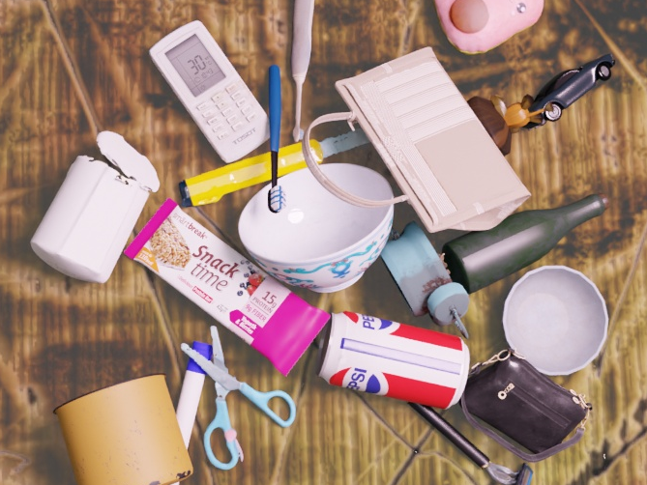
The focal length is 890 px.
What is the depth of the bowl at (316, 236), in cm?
82.5
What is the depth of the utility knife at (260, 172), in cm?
86.7
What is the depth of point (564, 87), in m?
0.883
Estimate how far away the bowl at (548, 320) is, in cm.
87.5
